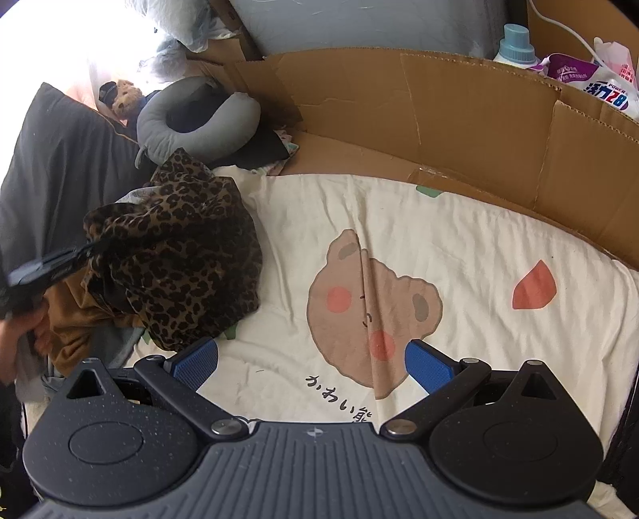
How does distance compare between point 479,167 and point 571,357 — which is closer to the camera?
point 571,357

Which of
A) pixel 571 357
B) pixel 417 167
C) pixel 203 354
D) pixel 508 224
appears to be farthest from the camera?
pixel 417 167

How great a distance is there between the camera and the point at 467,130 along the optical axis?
0.34m

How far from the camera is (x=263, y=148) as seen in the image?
56.4cm

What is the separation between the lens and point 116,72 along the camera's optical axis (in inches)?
19.35

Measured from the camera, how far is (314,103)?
514 millimetres

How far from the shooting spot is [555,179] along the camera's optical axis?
28.2 cm

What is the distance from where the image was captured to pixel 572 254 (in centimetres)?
30.4

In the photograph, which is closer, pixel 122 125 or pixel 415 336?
pixel 415 336

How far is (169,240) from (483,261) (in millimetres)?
445

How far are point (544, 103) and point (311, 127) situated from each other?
47.4cm

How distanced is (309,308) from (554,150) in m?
0.39

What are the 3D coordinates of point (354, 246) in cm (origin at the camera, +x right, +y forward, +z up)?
(4.5, 42.7, 3.9)

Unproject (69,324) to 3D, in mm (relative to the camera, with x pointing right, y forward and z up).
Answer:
(-508, 431, -101)

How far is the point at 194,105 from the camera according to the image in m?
0.55

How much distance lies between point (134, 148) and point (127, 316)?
0.38 m

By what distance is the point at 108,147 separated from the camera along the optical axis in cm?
51.3

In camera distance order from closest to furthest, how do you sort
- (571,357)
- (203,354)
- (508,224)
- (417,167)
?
(203,354), (571,357), (508,224), (417,167)

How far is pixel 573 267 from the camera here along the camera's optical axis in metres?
0.30

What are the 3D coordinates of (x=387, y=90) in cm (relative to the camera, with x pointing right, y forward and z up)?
(9.5, 37.8, 27.3)

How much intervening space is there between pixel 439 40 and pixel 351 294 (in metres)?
0.39

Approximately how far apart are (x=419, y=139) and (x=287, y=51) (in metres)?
0.30

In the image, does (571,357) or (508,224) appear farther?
(508,224)
